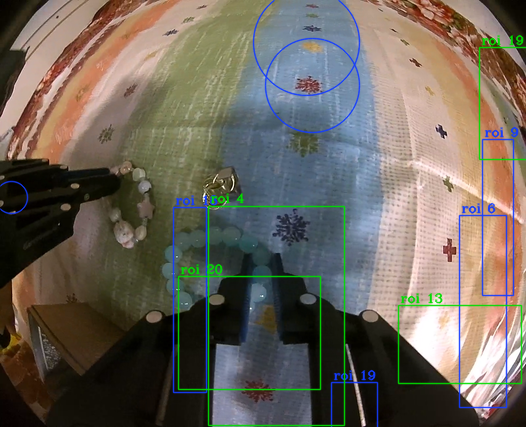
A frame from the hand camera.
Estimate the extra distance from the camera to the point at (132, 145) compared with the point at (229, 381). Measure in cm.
Along the optical axis, the point at (132, 145) is offset behind the point at (229, 381) by 3.9 cm.

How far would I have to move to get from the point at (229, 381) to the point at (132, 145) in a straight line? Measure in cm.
The segment joining the point at (229, 381) and the point at (132, 145) has a length of 20.0 cm.

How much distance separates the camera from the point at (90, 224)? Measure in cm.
The distance from the camera to the point at (90, 224) is 13.0 cm.

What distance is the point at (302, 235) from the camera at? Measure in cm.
Looking through the camera, the point at (302, 235) is about 12.0 cm away.

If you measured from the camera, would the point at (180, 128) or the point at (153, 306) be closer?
Between the point at (153, 306) and the point at (180, 128), the nearer to the camera turns out to be the point at (153, 306).

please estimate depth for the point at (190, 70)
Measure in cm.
From the look of it, the point at (190, 70) is 15.2 cm from the camera.

